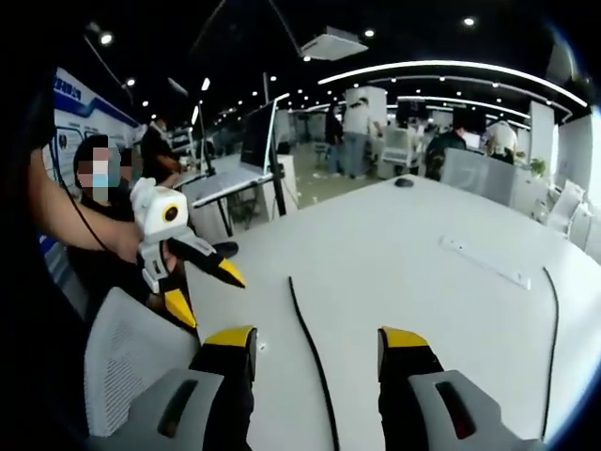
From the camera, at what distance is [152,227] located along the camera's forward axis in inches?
7.62

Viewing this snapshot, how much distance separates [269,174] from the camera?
23.52 inches

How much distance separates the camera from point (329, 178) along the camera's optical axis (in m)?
3.810

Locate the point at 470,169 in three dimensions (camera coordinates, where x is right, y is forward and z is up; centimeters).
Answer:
(85.0, 75.8, 34.0)

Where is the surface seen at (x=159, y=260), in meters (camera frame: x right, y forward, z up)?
(-0.193, 0.200, -0.035)

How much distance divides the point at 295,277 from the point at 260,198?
1.880m

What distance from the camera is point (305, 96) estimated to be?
15.111ft

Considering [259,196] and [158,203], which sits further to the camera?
[259,196]

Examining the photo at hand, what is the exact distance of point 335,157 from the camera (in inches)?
152.68

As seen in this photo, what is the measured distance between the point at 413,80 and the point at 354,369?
6.040 metres

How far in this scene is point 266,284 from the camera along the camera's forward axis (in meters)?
0.397

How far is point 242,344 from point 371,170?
4077mm

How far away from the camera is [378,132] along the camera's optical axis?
126.78 inches

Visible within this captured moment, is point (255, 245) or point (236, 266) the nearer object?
point (236, 266)

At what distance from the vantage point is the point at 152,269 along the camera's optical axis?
0.189 metres

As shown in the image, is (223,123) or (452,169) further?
(223,123)

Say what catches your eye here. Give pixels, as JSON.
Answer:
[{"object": "cable", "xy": [313, 349]}]

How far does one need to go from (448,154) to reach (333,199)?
75.5 centimetres
